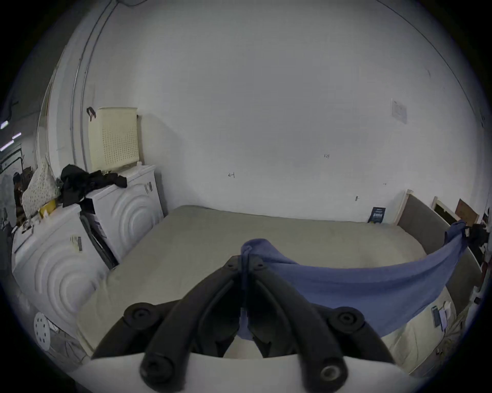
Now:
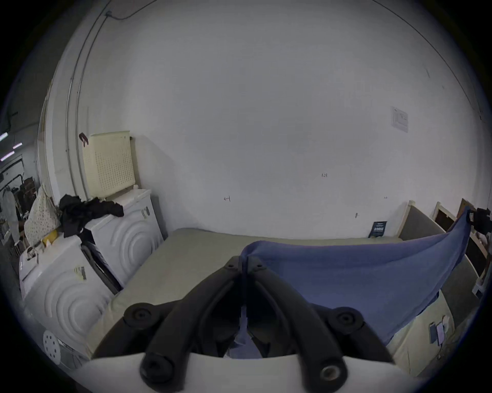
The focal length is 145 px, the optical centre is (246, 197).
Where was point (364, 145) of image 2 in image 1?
[364, 131]
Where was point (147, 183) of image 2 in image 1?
[152, 159]
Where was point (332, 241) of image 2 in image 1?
[333, 222]
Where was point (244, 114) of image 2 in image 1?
[252, 94]
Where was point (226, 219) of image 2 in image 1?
[229, 196]
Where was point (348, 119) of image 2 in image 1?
[350, 106]
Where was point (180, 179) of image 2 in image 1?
[185, 155]
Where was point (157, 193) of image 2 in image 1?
[160, 171]
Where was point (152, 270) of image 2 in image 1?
[153, 243]
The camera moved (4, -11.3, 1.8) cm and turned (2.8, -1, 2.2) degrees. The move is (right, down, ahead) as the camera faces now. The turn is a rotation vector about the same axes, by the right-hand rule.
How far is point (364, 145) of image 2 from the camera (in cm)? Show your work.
Same point in image 1: (364, 131)
Lens distortion: too large to triangulate
Depth by eye: about 70.8 cm
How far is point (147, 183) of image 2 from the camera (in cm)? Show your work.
Same point in image 1: (152, 159)
Lens distortion: too large to triangulate
Depth by eye: about 107.2 cm
